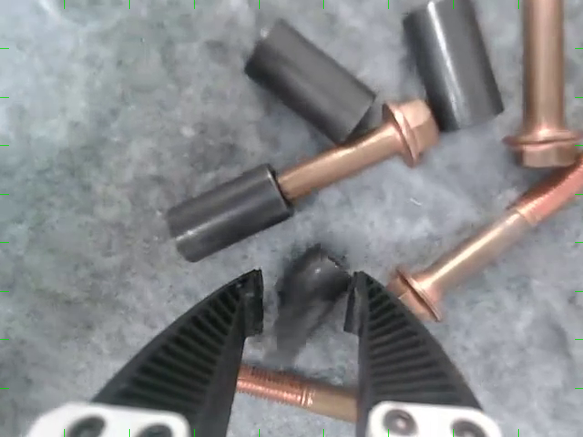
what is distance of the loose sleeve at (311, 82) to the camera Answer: 11.6 cm
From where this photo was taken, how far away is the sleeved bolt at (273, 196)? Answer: 12.5 cm
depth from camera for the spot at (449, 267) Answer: 13.4 cm
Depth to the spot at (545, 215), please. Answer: 12.9 cm
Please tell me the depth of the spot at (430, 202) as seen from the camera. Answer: 13.4 cm
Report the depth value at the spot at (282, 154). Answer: 13.3 cm
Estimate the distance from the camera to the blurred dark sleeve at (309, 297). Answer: 13.5 cm
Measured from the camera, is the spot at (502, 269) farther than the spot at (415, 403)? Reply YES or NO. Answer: YES
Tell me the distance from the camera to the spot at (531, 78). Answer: 12.2 cm
